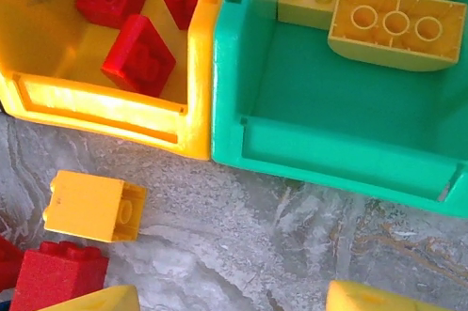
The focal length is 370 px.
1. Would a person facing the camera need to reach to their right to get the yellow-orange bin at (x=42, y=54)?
yes
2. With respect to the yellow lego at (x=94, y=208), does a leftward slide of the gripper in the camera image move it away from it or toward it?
toward it
